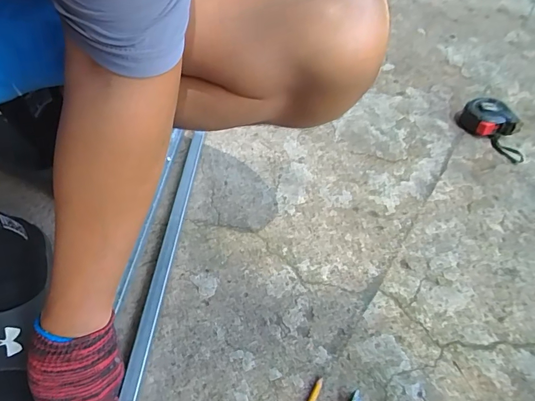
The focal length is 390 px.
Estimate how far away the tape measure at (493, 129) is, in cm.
72.4
